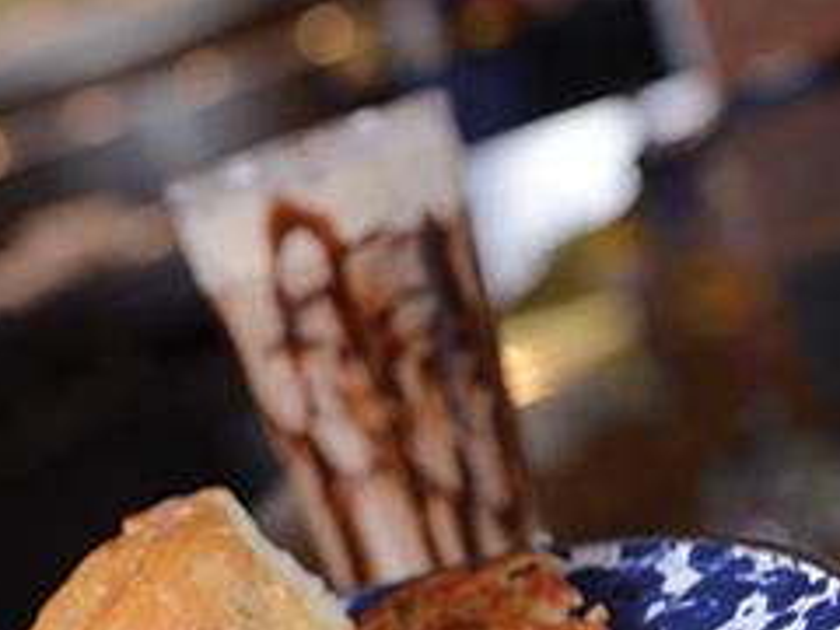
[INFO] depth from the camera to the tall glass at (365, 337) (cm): 93
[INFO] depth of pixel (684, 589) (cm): 72
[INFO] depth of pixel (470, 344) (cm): 94
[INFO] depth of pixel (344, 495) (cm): 96
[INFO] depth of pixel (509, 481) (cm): 95
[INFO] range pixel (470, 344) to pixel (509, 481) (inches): 2
